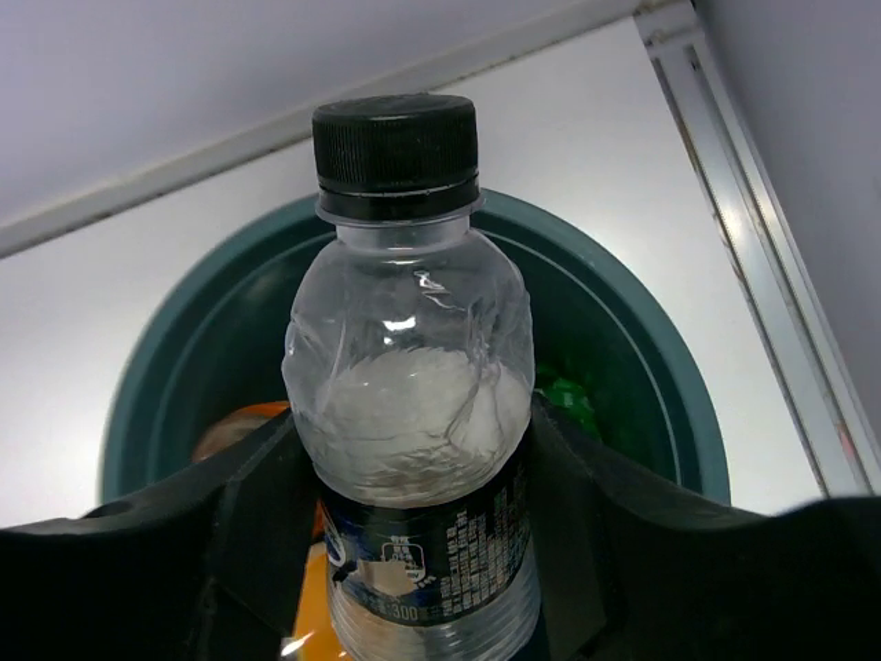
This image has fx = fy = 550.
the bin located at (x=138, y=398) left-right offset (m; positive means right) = -0.115
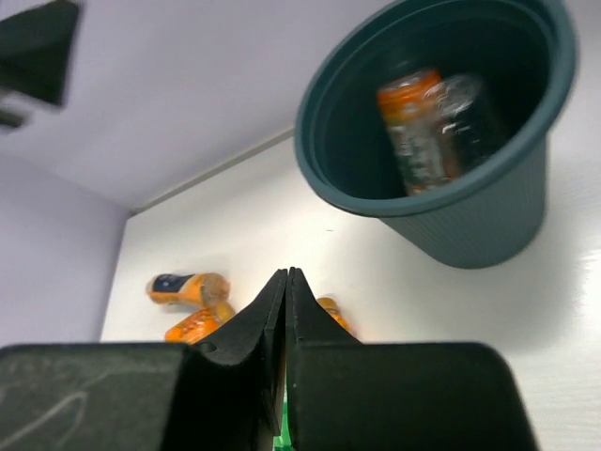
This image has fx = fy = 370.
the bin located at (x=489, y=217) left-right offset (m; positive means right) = 0.160
